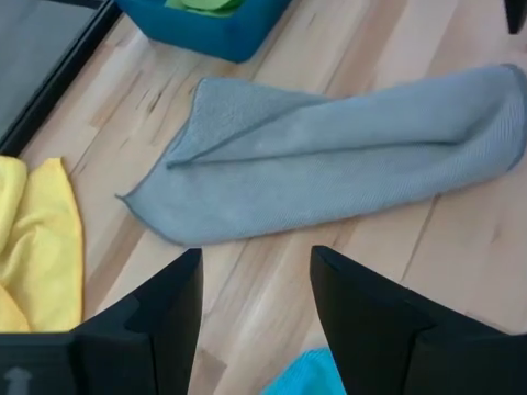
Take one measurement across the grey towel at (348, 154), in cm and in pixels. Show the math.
Actual size ≈ 31.3 cm
Edges: (154, 164), (525, 146)
Size in the image = √((525 - 154)² + (164 - 146)²) = 371 px
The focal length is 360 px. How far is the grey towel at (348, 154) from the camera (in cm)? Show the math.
Depth = focal length × actual size / size in the image = 360 × 31.3 / 371 = 30.4 cm
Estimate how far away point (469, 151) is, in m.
0.273
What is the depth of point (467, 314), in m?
0.240
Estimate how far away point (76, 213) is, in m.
0.375
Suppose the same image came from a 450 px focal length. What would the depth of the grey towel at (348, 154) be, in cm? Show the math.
Depth = focal length × actual size / size in the image = 450 × 31.3 / 371 = 38.0 cm
